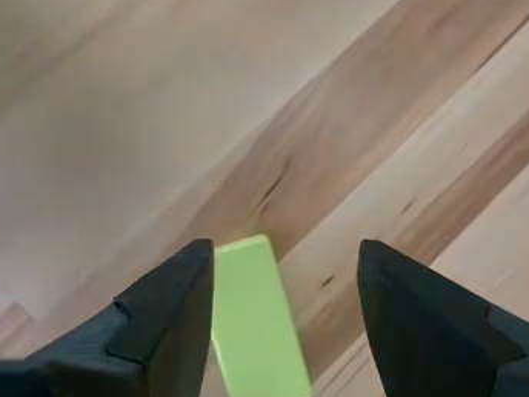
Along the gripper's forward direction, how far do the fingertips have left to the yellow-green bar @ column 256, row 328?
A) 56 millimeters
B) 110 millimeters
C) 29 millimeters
A) 56 millimeters
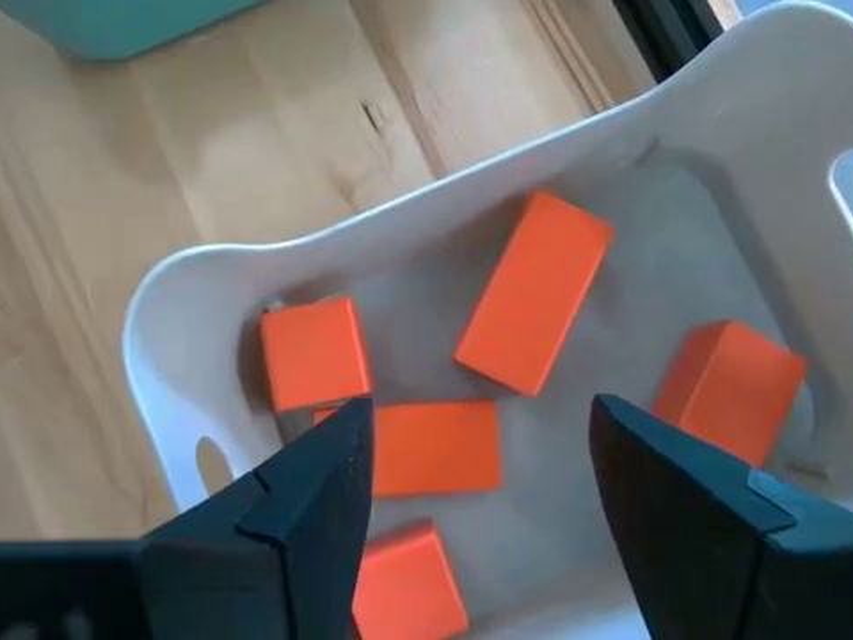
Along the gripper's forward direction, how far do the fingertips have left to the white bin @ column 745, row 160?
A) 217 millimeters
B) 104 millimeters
B) 104 millimeters
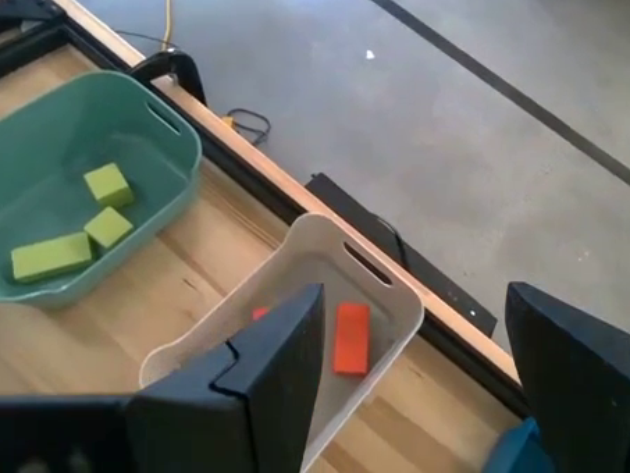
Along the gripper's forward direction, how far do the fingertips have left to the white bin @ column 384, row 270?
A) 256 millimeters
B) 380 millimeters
A) 256 millimeters
